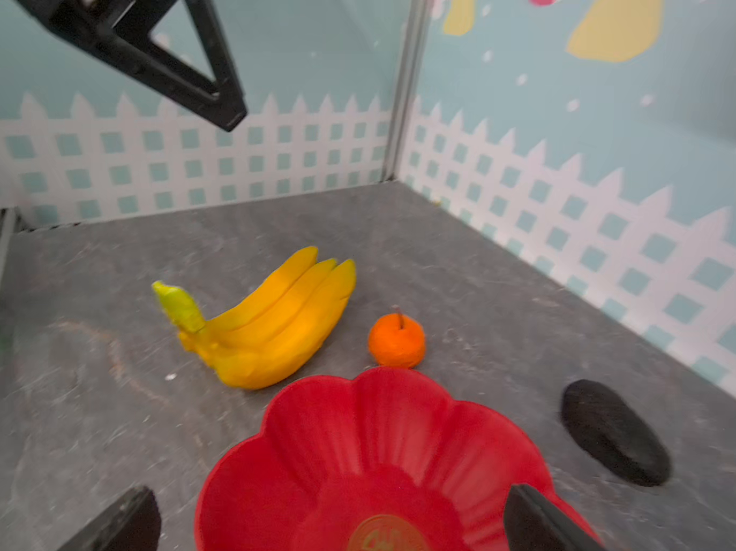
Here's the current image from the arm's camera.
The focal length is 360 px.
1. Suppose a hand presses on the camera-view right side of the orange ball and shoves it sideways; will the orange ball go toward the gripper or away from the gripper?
Toward the gripper
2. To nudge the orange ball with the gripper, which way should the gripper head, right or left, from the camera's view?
Right
